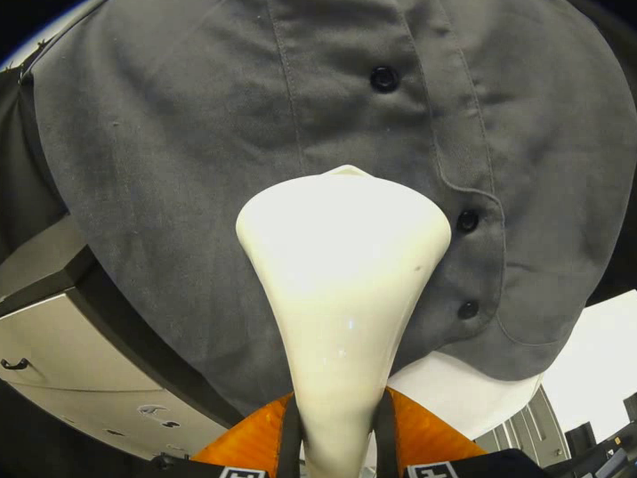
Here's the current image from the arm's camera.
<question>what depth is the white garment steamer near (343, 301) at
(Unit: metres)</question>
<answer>Along the camera's viewing axis, the white garment steamer near (343, 301) is 0.121 metres out.</answer>
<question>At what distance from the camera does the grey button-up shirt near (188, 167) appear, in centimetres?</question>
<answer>The camera is separated from the grey button-up shirt near (188, 167) by 14.6 centimetres.</answer>
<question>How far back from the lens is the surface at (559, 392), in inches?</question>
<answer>The range from the camera to the surface at (559, 392) is 15.0 inches.</answer>
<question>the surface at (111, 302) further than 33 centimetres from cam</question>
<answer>no</answer>
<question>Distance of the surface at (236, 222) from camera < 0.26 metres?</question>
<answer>yes</answer>
